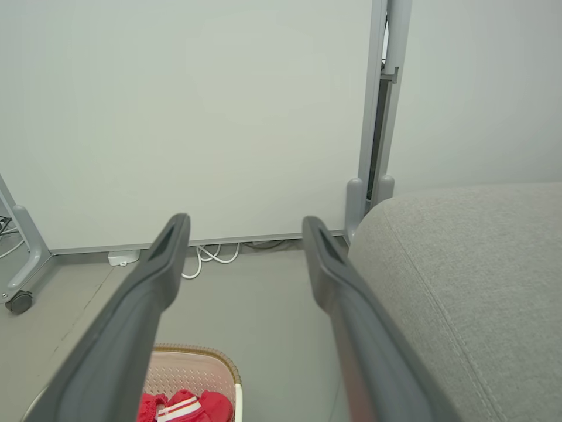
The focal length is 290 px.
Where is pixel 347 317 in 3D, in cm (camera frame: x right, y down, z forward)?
(1.6, 2.6, 7.3)

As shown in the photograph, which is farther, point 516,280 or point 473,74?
point 473,74

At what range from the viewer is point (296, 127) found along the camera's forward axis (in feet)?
2.242

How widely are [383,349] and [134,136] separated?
2.410ft

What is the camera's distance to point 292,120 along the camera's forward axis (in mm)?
674

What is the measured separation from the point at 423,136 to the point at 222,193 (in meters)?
0.518

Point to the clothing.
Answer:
(187,407)

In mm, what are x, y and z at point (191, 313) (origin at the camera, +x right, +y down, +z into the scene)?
(-228, 258, 701)

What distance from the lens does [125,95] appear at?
0.608 m

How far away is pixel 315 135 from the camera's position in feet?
2.291

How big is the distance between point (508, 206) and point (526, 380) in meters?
0.252

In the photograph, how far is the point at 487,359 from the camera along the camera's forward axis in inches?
9.43

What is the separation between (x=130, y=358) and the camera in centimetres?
5.8

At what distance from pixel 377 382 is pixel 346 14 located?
26.68 inches

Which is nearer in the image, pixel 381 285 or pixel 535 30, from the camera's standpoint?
pixel 381 285

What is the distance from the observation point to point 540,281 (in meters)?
0.282

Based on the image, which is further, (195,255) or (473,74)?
(195,255)

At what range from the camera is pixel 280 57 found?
60.3 cm
